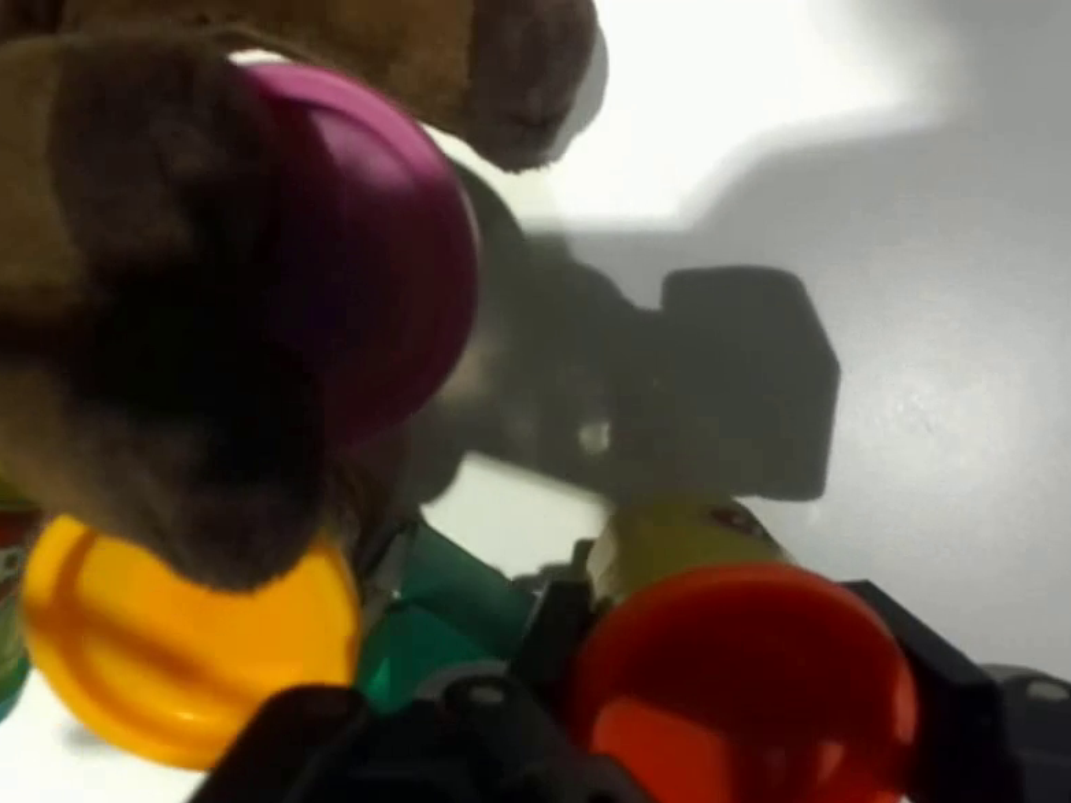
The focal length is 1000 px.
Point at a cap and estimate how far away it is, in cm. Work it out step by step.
Pixel: (166, 655)
Endpoints: (26, 636), (356, 658)
Apparent size = sqrt((356 - 26)^2 + (658 - 636)^2) = 331 px
Real size ≈ 5.1 cm
Depth = focal length * real size / apparent size = 1000 * 5.1 / 331 = 15.4 cm
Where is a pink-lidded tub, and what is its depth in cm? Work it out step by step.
Pixel: (378, 237)
Endpoints: (354, 82), (390, 426)
Apparent size = sqrt((390 - 354)^2 + (426 - 82)^2) = 346 px
Real size ≈ 4.7 cm
Depth = focal length * real size / apparent size = 1000 * 4.7 / 346 = 13.6 cm
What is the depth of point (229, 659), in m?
0.163
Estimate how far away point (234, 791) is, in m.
0.104
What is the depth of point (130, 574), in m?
0.158
